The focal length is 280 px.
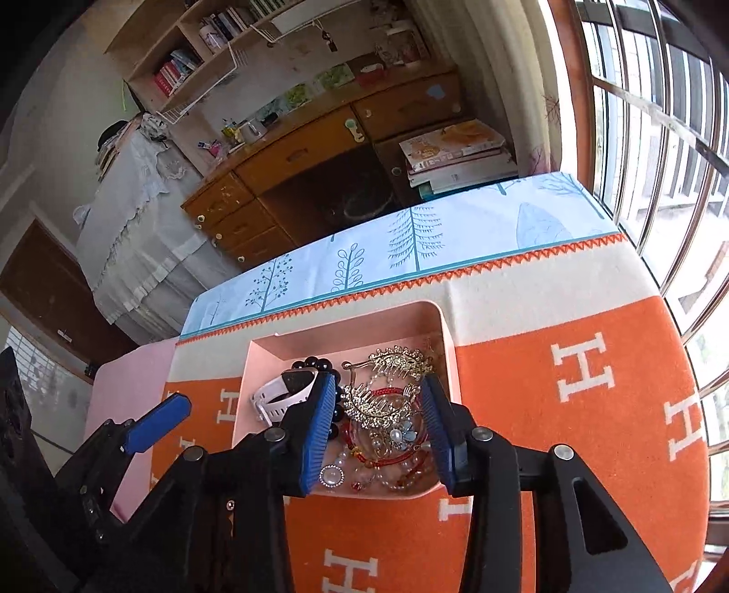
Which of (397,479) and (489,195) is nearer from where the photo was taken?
(397,479)

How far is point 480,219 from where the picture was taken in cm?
27.2

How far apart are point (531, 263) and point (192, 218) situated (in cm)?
127.4

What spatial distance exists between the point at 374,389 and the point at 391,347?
0.04 metres

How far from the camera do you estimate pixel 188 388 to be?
1.095 feet

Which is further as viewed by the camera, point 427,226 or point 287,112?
point 287,112

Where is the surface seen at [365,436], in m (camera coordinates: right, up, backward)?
(-0.008, -0.088, -0.188)

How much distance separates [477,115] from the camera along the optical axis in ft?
2.12

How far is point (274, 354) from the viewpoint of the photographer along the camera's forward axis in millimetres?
262

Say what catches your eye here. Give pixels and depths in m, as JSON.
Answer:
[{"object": "gold combs", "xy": [382, 402], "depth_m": 0.197}]

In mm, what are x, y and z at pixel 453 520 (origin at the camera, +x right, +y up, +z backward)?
(51, -136, -143)

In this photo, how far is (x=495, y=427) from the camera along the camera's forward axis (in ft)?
0.55

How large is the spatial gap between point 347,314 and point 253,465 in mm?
217

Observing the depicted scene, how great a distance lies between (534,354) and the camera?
180 mm

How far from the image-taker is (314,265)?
34.5cm

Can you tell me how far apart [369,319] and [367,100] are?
782 mm

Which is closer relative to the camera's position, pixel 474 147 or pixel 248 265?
pixel 474 147

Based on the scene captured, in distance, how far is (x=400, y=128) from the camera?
735 mm
